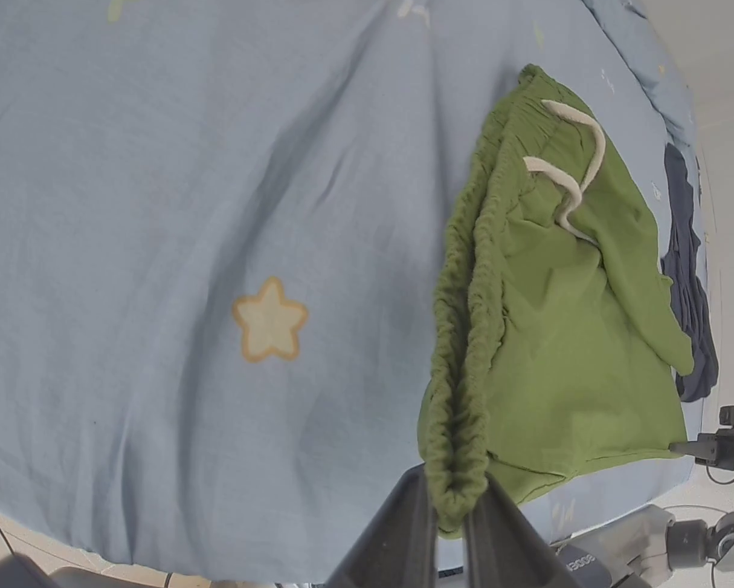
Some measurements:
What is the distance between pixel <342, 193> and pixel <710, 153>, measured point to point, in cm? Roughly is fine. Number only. 145
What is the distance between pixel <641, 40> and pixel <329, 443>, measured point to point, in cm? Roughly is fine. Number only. 95
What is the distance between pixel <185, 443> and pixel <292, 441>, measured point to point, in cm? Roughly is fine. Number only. 5
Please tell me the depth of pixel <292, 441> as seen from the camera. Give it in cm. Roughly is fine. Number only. 14
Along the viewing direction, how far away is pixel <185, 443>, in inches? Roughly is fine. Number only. 5
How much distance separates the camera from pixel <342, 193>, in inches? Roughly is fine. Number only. 7
